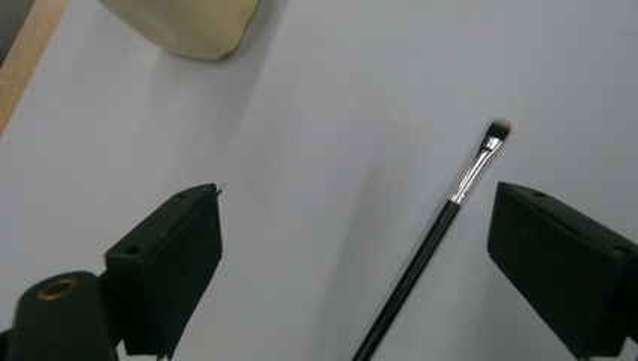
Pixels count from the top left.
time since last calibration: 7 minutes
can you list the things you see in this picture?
there's a thin black brush with a silver collar, a cream-coloured object at the top edge, a white surface with a bit of wood at the corner, and two dark gripper fingers.
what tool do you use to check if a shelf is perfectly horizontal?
a spirit level
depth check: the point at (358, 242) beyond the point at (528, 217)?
Yep
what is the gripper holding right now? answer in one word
nothing
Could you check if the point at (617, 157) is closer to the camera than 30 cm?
Yep
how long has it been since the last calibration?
it's been 7 minutes since the last calibration.
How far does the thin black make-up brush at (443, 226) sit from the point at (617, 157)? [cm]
~8.8 cm
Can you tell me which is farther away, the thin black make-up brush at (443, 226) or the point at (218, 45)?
The point at (218, 45)
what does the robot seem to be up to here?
it looks like the open gripper is getting ready to pick something up from the white surface.
